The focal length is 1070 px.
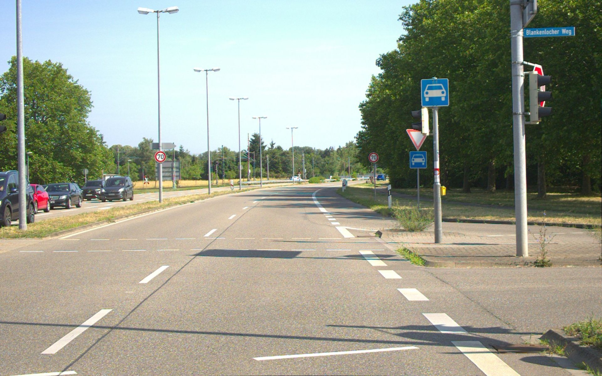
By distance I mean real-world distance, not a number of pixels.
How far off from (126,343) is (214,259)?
9822 mm

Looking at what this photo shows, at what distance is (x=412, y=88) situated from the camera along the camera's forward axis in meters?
76.9

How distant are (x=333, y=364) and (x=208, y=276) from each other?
25.6 feet

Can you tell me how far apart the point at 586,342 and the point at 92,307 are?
5.87m

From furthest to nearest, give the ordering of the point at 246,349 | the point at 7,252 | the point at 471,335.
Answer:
the point at 7,252 > the point at 471,335 > the point at 246,349

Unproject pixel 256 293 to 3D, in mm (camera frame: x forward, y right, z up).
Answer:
(13836, -556, -1396)

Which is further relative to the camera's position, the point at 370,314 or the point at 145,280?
the point at 145,280

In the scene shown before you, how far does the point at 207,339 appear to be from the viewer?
394 inches

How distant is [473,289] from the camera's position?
14.1m

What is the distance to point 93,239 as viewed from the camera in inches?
1018

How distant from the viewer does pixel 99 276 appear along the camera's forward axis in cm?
1612

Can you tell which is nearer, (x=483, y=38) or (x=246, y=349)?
(x=246, y=349)

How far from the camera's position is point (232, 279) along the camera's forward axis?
1571 cm

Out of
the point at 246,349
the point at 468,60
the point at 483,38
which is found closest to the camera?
the point at 246,349

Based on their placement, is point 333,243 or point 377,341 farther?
point 333,243

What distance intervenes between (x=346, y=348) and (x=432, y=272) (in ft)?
25.3

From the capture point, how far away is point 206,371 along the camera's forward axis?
832 centimetres

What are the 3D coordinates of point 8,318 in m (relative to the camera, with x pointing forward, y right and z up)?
(11.39, -3.08, -1.41)

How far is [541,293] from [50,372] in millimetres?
7348

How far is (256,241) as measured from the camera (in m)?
24.7

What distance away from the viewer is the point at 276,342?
9753 millimetres

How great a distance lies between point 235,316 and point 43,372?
132 inches

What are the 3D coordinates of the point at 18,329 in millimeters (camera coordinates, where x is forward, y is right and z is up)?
(10732, -2800, -1439)
